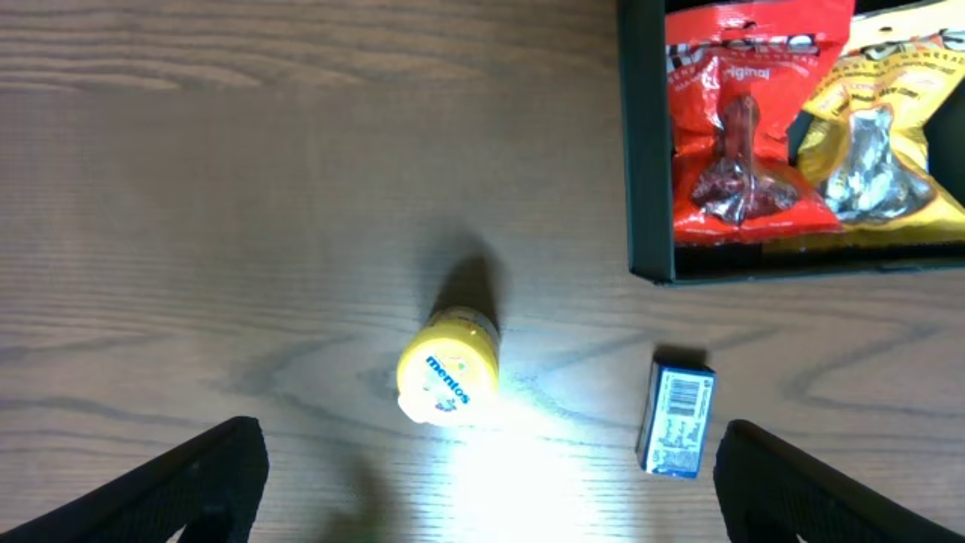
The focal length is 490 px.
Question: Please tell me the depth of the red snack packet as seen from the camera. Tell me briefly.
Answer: Roughly 28.2 centimeters.

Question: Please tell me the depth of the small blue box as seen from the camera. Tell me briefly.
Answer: Roughly 33.1 centimeters.

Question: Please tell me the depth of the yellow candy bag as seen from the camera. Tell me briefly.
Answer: Roughly 27.2 centimeters.

